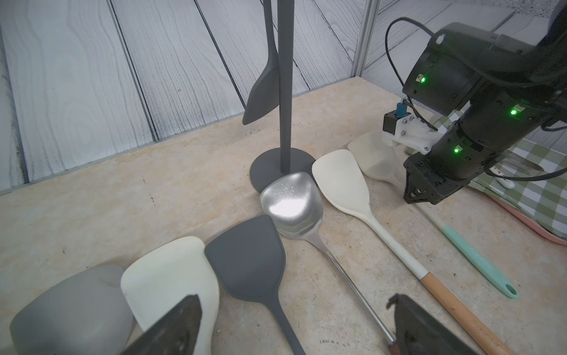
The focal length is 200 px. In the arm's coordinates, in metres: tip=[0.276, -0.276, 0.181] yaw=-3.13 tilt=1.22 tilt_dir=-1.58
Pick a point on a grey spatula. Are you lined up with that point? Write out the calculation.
Grey spatula: pixel (245, 254)
Going straight down, the gripper lands at: (283, 349)
Offset right in the picture ≈ -0.051 m
Offset up in the picture ≈ 0.086 m
Picture right, in the arm's axes = (cos(yaw), sin(yaw)) = (cos(-3.13), sin(-3.13)) = (-1.000, -0.012)
Picture up, in the arm's axes = (-sin(yaw), cos(yaw)) = (0.012, -1.000)
Move = offset right × picture right + offset up × picture up = -0.051 × (-1.000, -0.012) + 0.086 × (0.012, -1.000) = (0.052, -0.085) m
New position = tip + move = (0.276, -0.276) + (0.052, -0.085) = (0.328, -0.361) m
Distance to move = √(0.052² + (-0.085)²) = 0.100 m
Lined up (within 0.02 m)? 0.100 ≥ 0.02, so no
